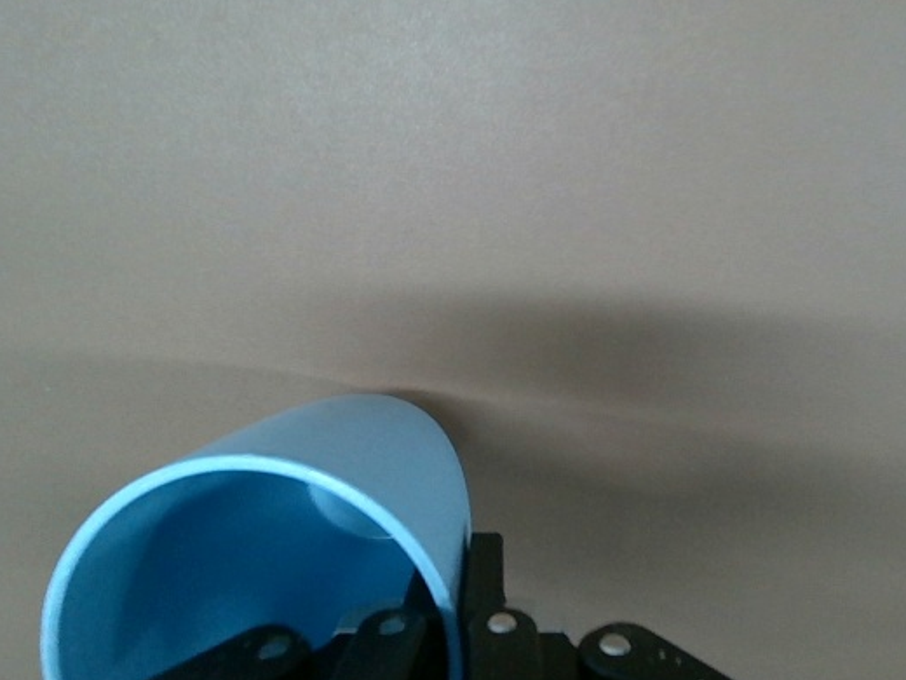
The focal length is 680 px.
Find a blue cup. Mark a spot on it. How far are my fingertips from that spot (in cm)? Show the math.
Where the fingertips would meet: pixel (461, 573), depth ~ 16.4 cm
Blue cup: pixel (298, 523), depth ~ 20.5 cm
Ahead = object depth - fingertip depth = 20.5 - 16.4 = 4.1 cm
Right of the fingertips ~ -5.2 cm
Down from the fingertips ~ 0.0 cm
Total distance = sqrt(ahead**2 + right**2 + down**2) = sqrt(4.1**2 + (-5.2)**2 + 0.0**2) = 6.6 cm
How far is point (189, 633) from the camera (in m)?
0.16
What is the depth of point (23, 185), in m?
0.21
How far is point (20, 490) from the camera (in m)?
0.24
